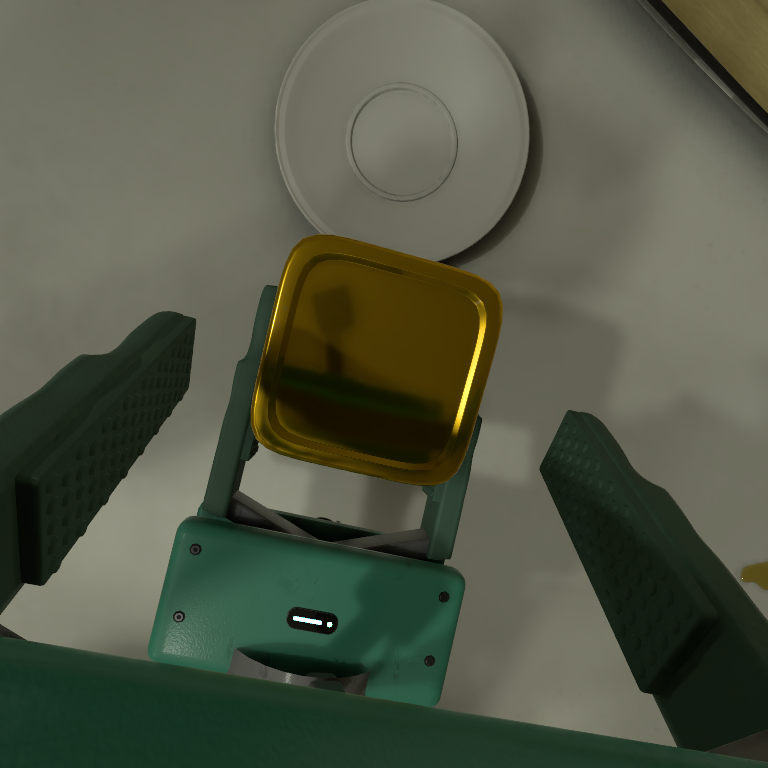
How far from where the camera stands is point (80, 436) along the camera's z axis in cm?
8.4

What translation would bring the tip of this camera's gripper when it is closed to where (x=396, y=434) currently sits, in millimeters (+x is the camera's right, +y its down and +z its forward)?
(5, 13, 32)

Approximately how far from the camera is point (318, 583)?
0.191 m

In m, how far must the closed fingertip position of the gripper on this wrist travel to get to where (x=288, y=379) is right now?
0.041

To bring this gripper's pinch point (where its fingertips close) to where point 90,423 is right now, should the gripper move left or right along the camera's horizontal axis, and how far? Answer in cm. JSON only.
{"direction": "left", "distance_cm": 4.8}

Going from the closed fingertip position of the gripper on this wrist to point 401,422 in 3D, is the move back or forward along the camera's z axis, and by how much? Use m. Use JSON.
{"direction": "forward", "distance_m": 0.031}

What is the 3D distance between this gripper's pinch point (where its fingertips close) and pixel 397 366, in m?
0.031

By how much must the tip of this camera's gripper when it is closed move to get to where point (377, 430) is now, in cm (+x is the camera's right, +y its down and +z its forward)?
(-0.1, 1.2, 3.1)

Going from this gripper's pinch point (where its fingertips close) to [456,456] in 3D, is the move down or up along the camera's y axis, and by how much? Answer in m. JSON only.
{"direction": "down", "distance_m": 0.021}

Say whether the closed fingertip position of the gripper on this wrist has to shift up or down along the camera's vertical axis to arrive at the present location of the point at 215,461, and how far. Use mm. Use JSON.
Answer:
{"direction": "down", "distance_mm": 26}

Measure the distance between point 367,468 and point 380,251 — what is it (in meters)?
0.073

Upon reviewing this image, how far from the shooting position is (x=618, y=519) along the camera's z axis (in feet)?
0.372

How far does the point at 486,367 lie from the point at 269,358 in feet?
0.240

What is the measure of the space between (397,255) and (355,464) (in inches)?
2.82

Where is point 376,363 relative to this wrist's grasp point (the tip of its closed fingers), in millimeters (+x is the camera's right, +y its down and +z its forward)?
(-2, -11, 28)

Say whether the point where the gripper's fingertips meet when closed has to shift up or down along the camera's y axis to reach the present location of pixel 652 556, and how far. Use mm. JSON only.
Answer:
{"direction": "down", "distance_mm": 29}

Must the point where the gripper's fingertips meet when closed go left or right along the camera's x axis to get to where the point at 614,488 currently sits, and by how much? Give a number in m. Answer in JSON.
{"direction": "right", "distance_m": 0.053}

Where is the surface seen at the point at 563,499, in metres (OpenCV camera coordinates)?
(0.048, 0.031, 0.137)

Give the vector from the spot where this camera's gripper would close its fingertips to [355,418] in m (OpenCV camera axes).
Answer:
(-0.009, 0.007, 0.030)

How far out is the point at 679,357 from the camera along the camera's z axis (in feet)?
1.161
